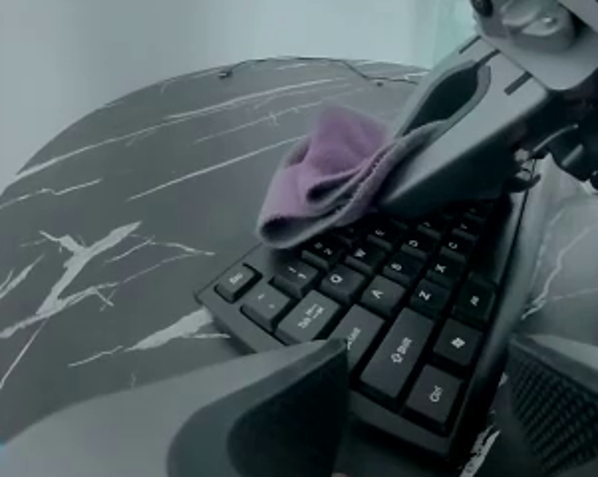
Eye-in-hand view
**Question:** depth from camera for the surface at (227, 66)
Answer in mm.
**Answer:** 602mm

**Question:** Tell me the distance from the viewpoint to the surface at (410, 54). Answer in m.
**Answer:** 0.901m

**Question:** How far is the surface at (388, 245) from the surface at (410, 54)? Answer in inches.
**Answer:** 41.2in

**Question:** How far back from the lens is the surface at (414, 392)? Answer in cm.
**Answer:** 10.0cm

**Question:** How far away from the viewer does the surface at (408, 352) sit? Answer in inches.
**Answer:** 4.4in

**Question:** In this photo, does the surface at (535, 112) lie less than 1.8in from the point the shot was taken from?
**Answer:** no

